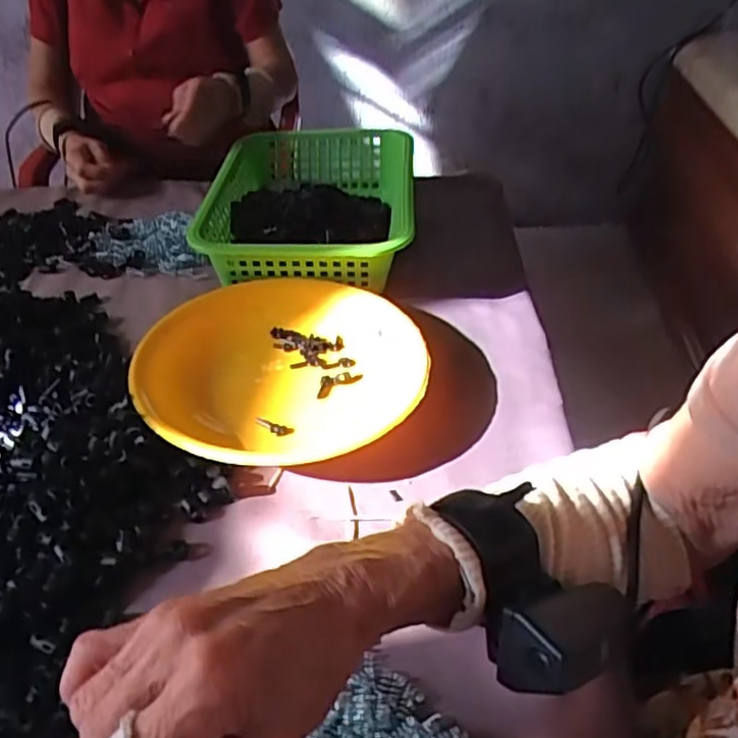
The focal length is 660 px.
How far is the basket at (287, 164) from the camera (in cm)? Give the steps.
Endpoints: (186, 231), (415, 231)
True size ≈ 26.0 cm
Size in the image = 415 − 186 = 229 px
Depth = focal length × true size / size in the image = 660 × 26.0 / 229 = 74.9 cm
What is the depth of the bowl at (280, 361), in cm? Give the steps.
Endpoints: (128, 373), (430, 373)
True size ≈ 26.0 cm
Size in the image = 430 − 128 = 302 px
Depth = focal length × true size / size in the image = 660 × 26.0 / 302 = 56.8 cm
